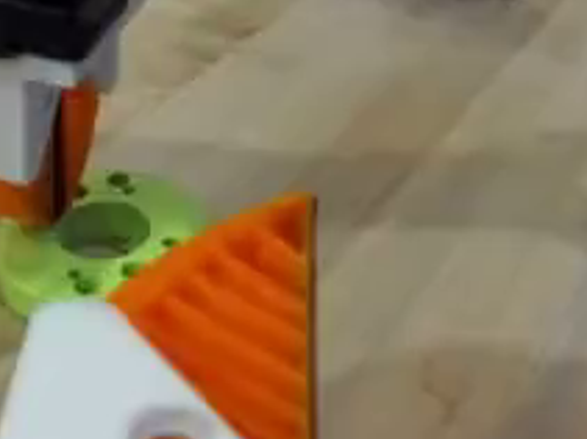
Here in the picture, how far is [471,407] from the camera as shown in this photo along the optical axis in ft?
1.25

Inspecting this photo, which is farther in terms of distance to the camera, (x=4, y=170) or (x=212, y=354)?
(x=4, y=170)

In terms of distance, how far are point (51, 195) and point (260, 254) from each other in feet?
0.79

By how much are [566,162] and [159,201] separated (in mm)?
214

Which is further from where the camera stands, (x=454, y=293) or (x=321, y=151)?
(x=321, y=151)

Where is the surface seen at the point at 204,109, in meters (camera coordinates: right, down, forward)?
(-0.047, -0.058, 0.530)

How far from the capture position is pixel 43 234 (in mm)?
408

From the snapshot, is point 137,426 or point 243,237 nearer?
point 137,426

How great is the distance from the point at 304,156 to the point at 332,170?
0.055 feet

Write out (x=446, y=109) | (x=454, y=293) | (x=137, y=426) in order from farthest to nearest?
(x=446, y=109), (x=454, y=293), (x=137, y=426)

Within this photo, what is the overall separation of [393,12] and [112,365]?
52.4cm

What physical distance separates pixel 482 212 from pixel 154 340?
345 millimetres

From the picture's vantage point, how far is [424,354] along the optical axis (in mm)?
401

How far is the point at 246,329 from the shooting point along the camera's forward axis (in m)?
0.16

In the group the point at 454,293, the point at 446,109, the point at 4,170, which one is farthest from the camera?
the point at 446,109

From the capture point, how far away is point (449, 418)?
37.6 cm

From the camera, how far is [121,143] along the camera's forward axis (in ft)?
1.64

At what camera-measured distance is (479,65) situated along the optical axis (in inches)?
23.25

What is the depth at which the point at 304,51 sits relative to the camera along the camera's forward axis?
1.928ft

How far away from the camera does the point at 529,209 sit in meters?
0.48

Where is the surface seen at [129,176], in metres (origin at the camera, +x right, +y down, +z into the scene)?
(-0.072, -0.019, 0.444)

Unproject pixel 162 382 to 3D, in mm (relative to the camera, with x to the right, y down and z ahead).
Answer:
(-18, 22, 139)

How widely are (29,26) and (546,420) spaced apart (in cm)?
23.2
